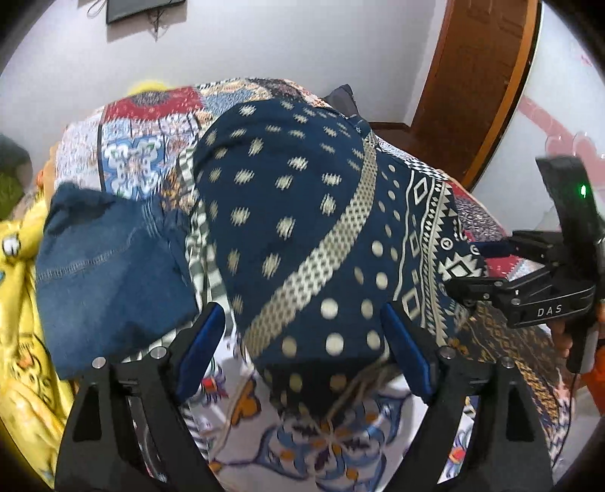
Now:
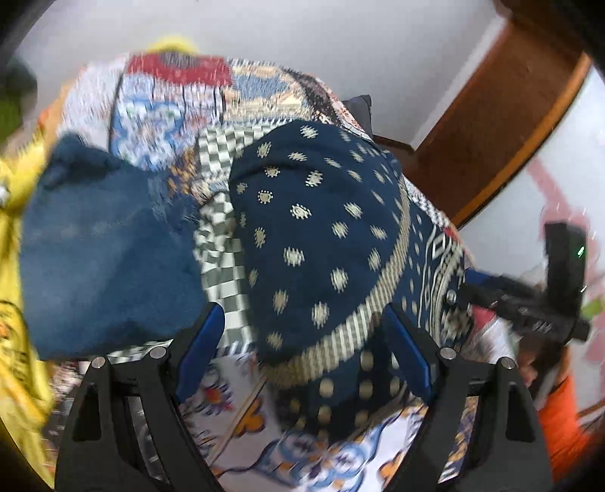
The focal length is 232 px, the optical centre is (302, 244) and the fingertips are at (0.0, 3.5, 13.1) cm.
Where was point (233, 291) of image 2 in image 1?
[217, 279]
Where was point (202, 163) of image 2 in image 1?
[185, 178]
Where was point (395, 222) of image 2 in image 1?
[354, 169]
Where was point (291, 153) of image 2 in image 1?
[233, 132]
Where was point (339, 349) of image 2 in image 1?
[293, 297]
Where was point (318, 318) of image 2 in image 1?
[269, 269]
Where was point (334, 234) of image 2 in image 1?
[277, 187]
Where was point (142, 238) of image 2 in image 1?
[138, 255]
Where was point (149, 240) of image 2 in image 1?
[144, 254]
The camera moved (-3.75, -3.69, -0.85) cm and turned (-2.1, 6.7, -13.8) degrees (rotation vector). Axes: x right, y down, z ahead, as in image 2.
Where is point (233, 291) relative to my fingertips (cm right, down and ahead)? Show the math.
Match in image 1: (217, 279)
Lens distortion: small
Corrected for the turn = (217, 279) rotated by (2.1, -6.7, 13.8) degrees = (180, 246)
Disparity in x = 180 - 233 = -53 px
Pixels from centre = 180 - 302 = -122 px
Depth = (focal length * move right - pixels from centre * move ahead) / disparity = (232 * (-3.75) - (-122) * (-0.85)) / (-53) = (-870 - 103.7) / (-53) = -973.7 / (-53) = 18.4 cm
Right of the camera ~ -5.8 cm
Down from the camera ~ 3.9 cm
From the fingertips = (right, down, depth) - fingertips = (-5.8, 3.9, 18.4) - (0.0, 3.5, 13.1) = (-5.8, 0.4, 5.3) cm
Would the fingertips close on that exact spot? no
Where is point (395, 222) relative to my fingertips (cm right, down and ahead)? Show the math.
Match in image 1: (354, 169)
Lens distortion: small
Corrected for the turn = (354, 169) rotated by (2.1, -6.7, 13.8) degrees = (344, 173)
Disparity in x = 344 - 395 = -51 px
Pixels from centre = 344 - 302 = 42 px
Depth = (focal length * move right - pixels from centre * move ahead) / disparity = (232 * (-3.75) - 42 * (-0.85)) / (-51) = (-870 - (-35.7)) / (-51) = -834.3 / (-51) = 16.4 cm
Right of the camera ~ 7.0 cm
Down from the camera ~ -1.7 cm
From the fingertips = (right, down, depth) - fingertips = (7.0, -1.7, 16.4) - (0.0, 3.5, 13.1) = (7.0, -5.2, 3.3) cm
Would the fingertips close on that exact spot? no
